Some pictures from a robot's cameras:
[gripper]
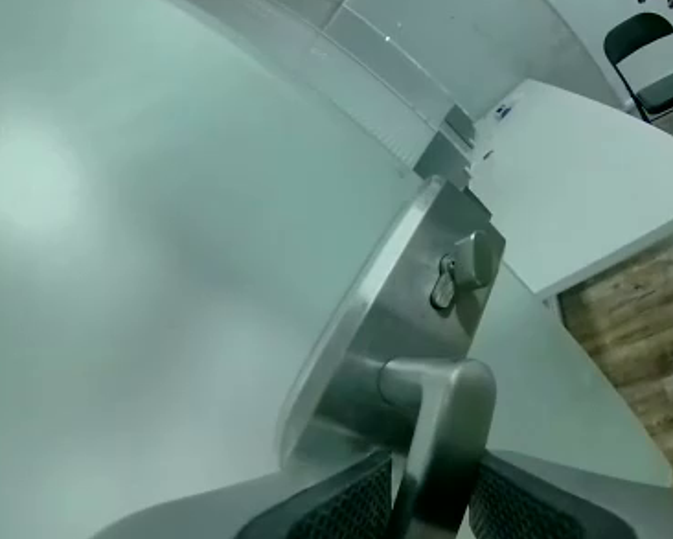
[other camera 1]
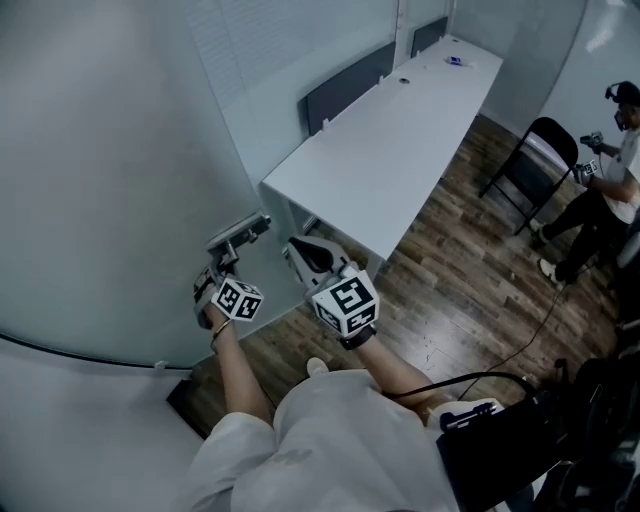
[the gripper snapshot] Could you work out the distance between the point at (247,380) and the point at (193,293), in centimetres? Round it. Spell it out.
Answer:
fourteen centimetres
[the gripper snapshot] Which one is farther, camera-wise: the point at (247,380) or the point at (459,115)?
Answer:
the point at (459,115)
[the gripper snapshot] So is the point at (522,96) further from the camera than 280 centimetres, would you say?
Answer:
nope
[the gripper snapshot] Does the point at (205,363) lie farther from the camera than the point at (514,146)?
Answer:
nope
